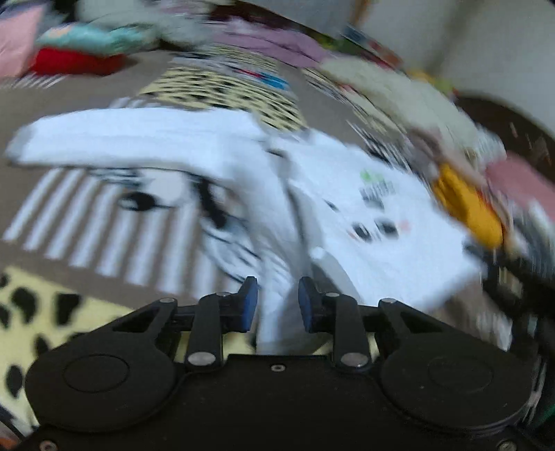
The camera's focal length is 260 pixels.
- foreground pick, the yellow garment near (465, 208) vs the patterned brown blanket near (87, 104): The patterned brown blanket
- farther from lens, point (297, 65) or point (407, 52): Point (407, 52)
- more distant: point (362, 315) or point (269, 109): Point (269, 109)
